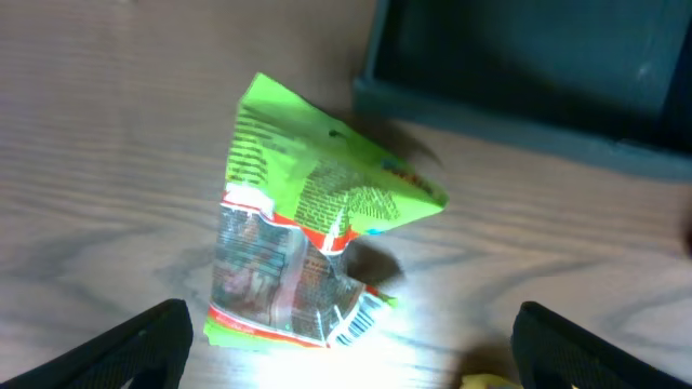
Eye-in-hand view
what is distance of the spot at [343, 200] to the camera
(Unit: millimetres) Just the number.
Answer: 179
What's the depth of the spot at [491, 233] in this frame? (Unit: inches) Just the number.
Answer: 9.1
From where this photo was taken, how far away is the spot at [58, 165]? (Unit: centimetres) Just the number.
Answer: 22.9
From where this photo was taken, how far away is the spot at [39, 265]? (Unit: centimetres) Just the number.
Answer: 23.6
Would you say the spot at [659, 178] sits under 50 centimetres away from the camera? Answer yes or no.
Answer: Yes.
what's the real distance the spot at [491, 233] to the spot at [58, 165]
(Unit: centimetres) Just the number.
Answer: 28.9
